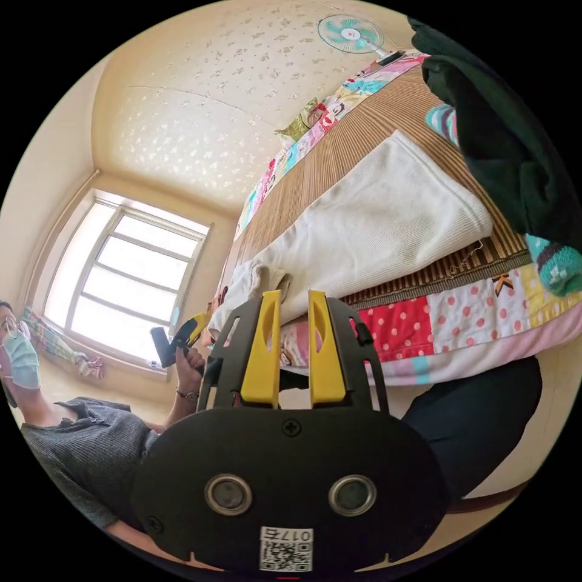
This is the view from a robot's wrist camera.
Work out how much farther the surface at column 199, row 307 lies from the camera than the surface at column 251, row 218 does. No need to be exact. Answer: The range offset of the surface at column 199, row 307 beyond the surface at column 251, row 218 is 0.6 m.
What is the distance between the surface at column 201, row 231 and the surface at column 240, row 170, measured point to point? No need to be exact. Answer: In the real scene, the surface at column 201, row 231 and the surface at column 240, row 170 are separated by 1.1 m, point to point.
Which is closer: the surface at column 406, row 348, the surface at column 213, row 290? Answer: Checking the surface at column 406, row 348 against the surface at column 213, row 290, the one with less depth is the surface at column 406, row 348.
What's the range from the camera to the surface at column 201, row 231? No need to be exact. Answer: The surface at column 201, row 231 has a depth from the camera of 2.3 m.
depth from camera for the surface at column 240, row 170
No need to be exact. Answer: The depth at the surface at column 240, row 170 is 1.7 m.
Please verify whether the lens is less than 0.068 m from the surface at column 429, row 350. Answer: no
